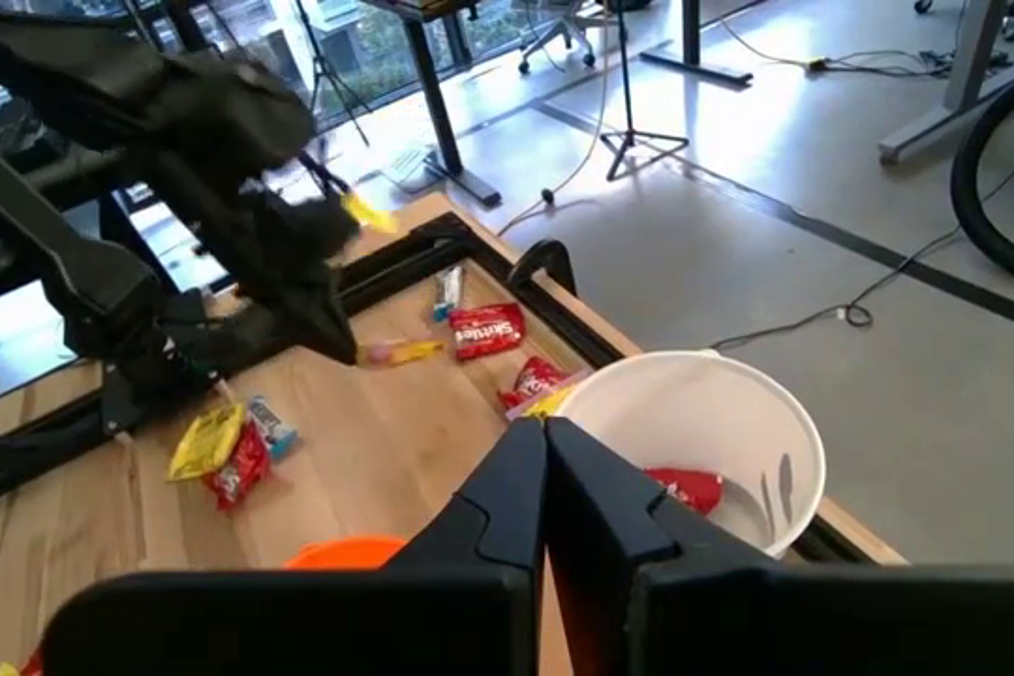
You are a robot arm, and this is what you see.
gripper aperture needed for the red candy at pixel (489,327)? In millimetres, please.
About 69 mm.
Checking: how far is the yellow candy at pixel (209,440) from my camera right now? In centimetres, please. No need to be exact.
The yellow candy at pixel (209,440) sits about 58 cm away.
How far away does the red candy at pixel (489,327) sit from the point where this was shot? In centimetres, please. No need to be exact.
Close to 61 cm.
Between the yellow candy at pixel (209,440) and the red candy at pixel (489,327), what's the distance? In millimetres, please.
Around 289 mm, point to point.
